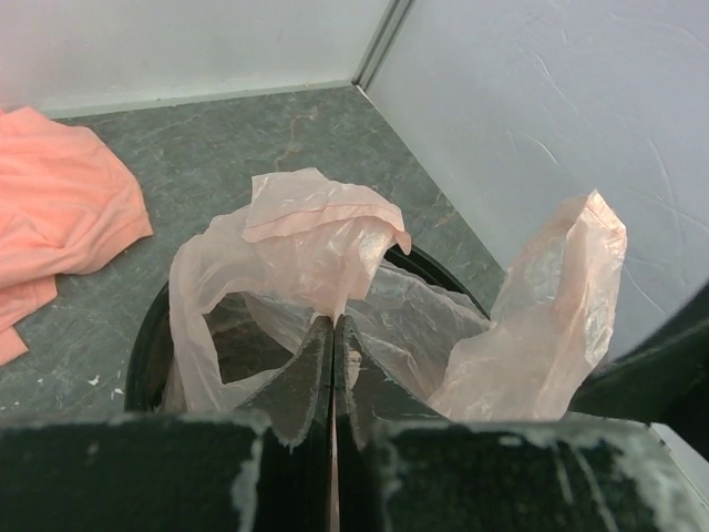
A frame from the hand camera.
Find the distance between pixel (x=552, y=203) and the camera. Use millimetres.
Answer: Around 732 mm.
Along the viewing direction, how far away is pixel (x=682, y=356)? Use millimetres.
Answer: Around 236 mm.
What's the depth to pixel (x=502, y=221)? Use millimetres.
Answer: Around 807 mm.
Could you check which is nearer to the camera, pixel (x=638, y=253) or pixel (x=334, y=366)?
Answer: Pixel (x=334, y=366).
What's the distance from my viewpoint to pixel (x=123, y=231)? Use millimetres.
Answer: Around 530 mm.
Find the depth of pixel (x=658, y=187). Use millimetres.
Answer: Around 620 mm.
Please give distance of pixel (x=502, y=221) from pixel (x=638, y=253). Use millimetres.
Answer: Around 211 mm.
